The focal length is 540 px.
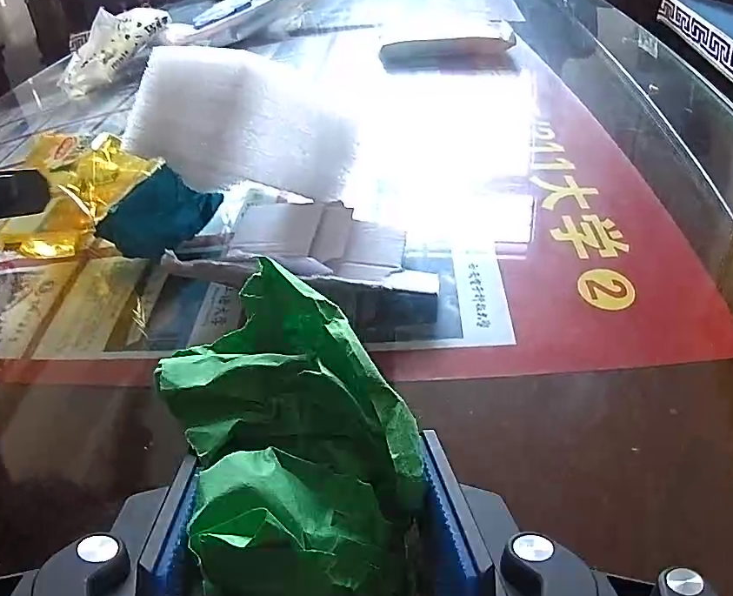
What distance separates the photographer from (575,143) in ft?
0.97

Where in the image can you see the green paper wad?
(293,471)

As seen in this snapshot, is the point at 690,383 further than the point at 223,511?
Yes

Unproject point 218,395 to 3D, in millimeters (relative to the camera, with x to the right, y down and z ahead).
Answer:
(-32, 21, 113)

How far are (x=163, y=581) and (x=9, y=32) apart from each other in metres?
2.70

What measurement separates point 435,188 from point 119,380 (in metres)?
0.18

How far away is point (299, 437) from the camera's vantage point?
0.354 ft

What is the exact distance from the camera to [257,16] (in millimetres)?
591

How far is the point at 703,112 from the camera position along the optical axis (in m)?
0.33

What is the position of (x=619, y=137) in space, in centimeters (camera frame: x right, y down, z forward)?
(16.1, -10.1, 30.1)

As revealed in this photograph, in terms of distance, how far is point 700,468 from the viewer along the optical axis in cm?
13.5

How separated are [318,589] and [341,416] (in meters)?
0.04

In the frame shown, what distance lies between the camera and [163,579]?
7.0 centimetres

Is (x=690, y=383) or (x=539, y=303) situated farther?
(x=539, y=303)

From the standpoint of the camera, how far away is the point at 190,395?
0.367ft

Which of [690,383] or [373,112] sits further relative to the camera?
[373,112]

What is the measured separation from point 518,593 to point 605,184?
0.24 m

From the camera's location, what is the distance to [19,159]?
41.4cm
